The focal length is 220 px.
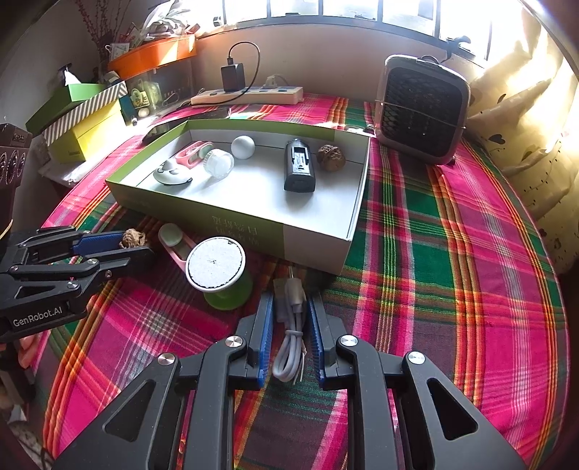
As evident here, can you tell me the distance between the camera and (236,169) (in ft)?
0.719

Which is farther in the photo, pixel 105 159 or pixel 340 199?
pixel 105 159

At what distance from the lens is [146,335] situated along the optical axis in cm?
11.4

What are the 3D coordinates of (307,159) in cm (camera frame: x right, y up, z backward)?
(1.8, 7.4, -18.9)

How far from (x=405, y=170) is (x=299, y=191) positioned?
13.4 centimetres

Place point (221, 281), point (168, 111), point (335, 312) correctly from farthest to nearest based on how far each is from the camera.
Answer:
point (168, 111) → point (335, 312) → point (221, 281)

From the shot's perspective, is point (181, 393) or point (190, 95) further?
point (190, 95)

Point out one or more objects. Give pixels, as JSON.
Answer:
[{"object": "coiled cable", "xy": [291, 325]}]

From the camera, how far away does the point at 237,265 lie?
11.0 centimetres

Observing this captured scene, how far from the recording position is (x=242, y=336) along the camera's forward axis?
8.4cm

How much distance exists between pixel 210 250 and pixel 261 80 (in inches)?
22.75

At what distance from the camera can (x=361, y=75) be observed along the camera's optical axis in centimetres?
39.7

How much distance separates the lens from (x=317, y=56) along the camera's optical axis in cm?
39.8

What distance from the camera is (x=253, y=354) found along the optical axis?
0.074m

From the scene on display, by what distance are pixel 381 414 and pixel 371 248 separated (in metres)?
0.123

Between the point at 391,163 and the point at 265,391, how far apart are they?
0.253 meters

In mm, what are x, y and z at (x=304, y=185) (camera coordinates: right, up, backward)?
(14, 49, -184)

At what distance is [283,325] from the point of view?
0.397 ft
